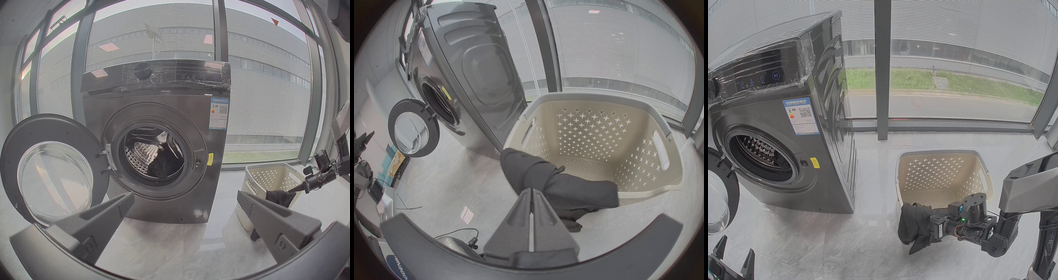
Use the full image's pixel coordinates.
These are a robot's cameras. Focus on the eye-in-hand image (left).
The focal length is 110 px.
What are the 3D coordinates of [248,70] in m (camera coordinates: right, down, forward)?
(0.678, -0.665, 0.782)

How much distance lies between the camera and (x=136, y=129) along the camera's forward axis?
43.8cm

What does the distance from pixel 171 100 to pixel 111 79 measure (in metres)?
0.233

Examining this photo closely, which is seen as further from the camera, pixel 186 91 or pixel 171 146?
pixel 171 146

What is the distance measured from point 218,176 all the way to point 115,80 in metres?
0.555

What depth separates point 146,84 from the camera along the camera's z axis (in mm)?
333

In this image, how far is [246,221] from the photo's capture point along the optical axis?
46.1 cm

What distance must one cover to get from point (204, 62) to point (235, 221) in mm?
884

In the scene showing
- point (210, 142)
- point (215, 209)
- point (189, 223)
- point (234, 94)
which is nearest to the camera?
point (210, 142)

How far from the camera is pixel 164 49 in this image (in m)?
0.841

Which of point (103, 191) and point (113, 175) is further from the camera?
point (113, 175)

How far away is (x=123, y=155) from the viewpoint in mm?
486

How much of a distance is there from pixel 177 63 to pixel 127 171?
0.495 m

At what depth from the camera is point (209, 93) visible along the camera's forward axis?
33.1cm

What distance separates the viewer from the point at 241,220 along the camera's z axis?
527mm

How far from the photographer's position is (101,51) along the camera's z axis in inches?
33.75

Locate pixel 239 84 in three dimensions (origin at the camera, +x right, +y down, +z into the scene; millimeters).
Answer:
(589, -509, 828)
